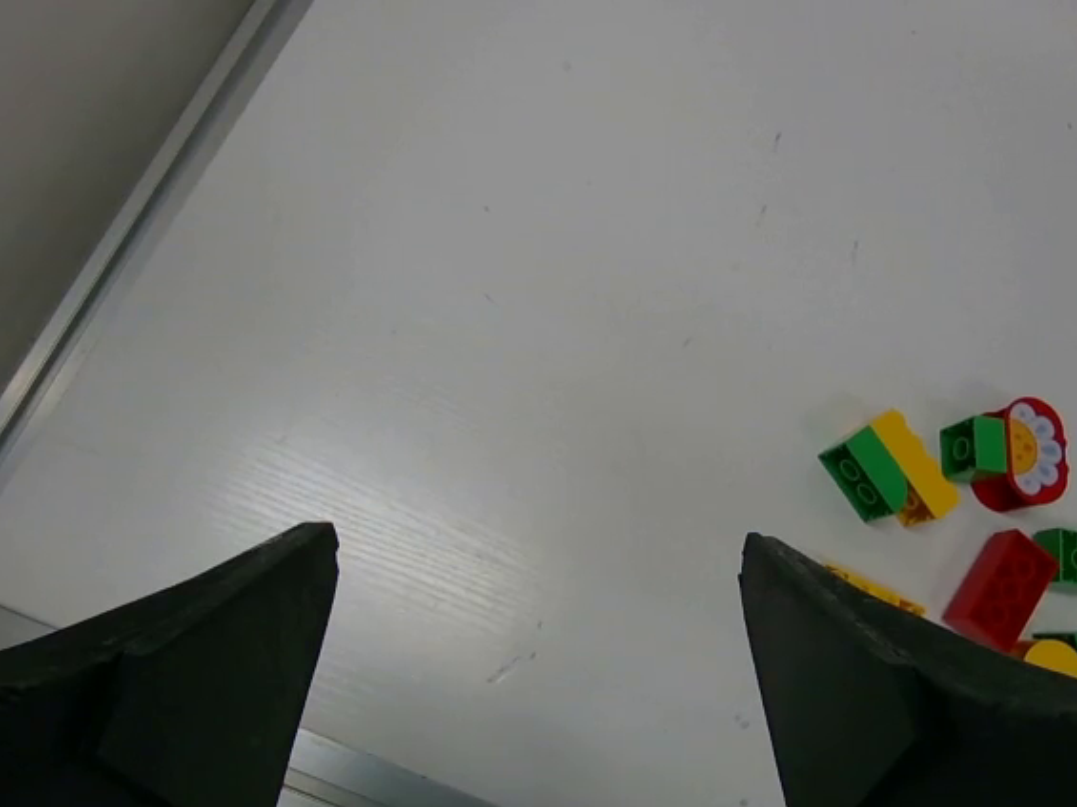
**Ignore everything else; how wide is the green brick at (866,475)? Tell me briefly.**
Edge to edge, the green brick at (866,475) spans 45 millimeters.

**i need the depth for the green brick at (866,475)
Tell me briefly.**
Relative to the camera, the green brick at (866,475) sits at a depth of 414 millimeters.

